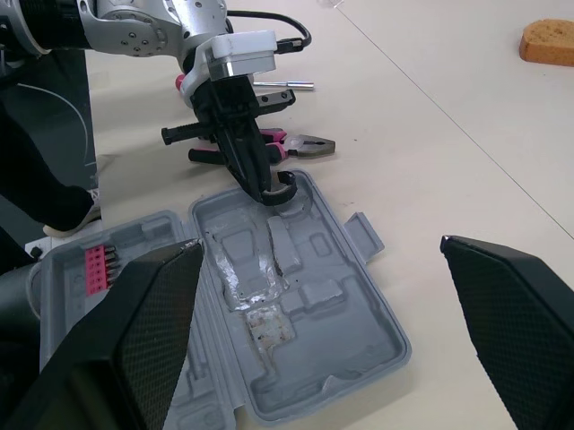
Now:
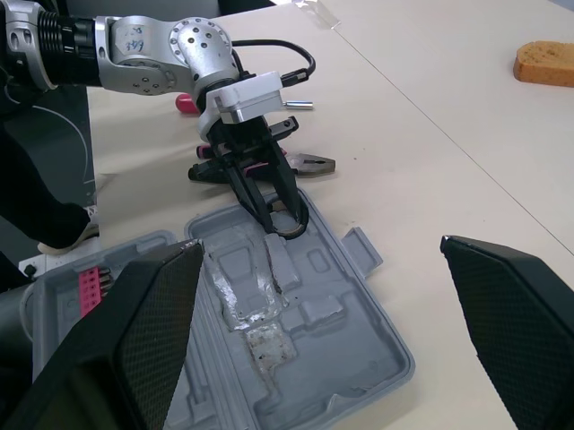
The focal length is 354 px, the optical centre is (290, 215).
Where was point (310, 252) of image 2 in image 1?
[313, 235]
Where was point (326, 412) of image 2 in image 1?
[321, 392]
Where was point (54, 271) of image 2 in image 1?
[61, 248]
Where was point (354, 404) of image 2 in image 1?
[350, 385]
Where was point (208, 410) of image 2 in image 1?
[207, 386]
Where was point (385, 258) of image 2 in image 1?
[386, 244]
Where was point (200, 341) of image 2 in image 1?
[200, 321]
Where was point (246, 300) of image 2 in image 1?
[247, 281]
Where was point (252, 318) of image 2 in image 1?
[253, 299]
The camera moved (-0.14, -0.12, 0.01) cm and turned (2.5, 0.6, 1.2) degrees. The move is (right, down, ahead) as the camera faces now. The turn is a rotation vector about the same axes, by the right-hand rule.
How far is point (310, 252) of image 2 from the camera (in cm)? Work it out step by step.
Same point in image 1: (313, 235)
Lens distortion: small
Corrected for the turn = (313, 235) rotated by (-2.5, -0.6, -1.2) degrees = (310, 250)
Parallax in y = 250 - 252 = -2 px, too small to triangulate
Depth by eye: about 30.8 cm
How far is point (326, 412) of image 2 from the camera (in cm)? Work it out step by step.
Same point in image 1: (321, 392)
Lens distortion: small
Corrected for the turn = (321, 392) rotated by (-2.5, -0.6, -1.2) degrees = (322, 411)
Parallax in x = 322 - 326 = -4 px, too small to triangulate
Depth by eye: about 22.6 cm
